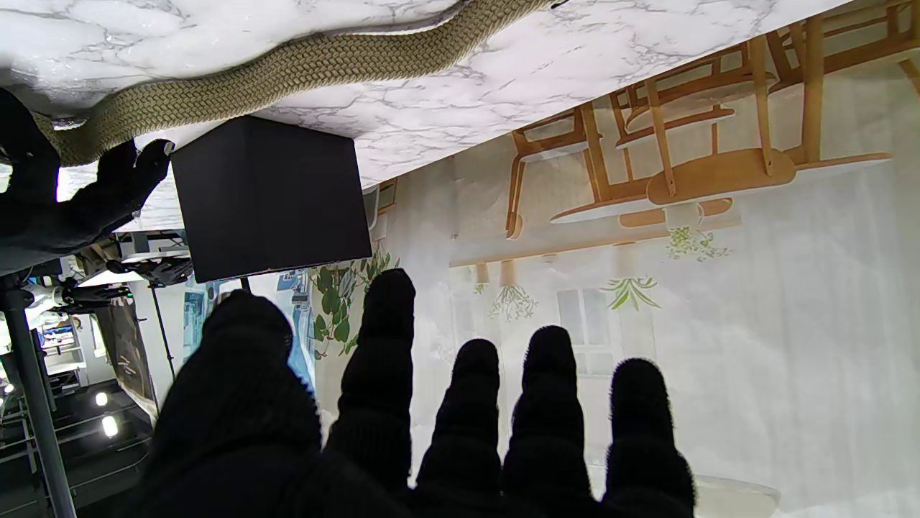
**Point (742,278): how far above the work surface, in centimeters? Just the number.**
25.3

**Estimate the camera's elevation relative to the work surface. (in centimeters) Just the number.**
15.5

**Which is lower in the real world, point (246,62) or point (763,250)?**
point (246,62)

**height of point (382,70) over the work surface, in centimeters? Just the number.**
2.0

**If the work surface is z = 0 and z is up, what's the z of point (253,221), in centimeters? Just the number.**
9.7

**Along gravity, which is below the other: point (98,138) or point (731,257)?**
point (98,138)

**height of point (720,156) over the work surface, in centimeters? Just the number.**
7.9

